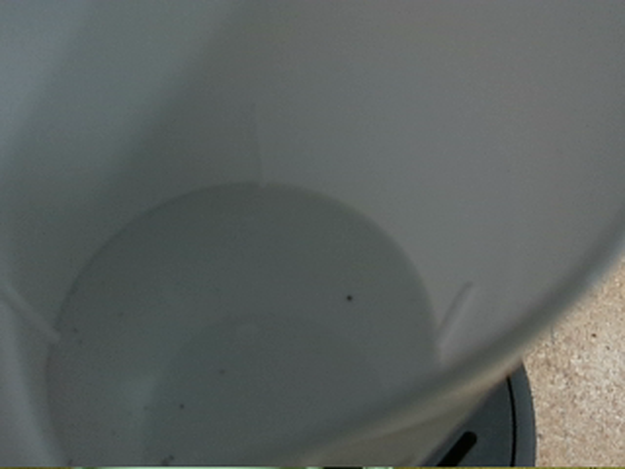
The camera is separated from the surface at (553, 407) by 17.0 cm.
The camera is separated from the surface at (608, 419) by 17.0 cm.
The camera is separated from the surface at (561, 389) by 17.4 cm.
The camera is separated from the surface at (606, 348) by 18.3 cm.
